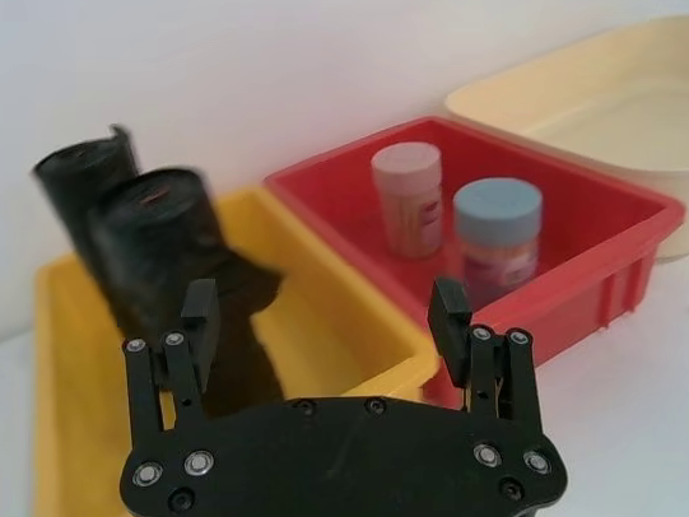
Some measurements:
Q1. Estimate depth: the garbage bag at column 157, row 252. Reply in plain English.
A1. 17.9 centimeters from the camera.

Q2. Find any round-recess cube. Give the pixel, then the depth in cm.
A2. I can't find the round-recess cube in this picture.

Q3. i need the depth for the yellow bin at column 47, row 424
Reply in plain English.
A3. About 23.3 centimeters.

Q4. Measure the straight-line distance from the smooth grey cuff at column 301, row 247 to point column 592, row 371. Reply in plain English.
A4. I can't answer that: there isn't a smooth grey cuff in the photo.

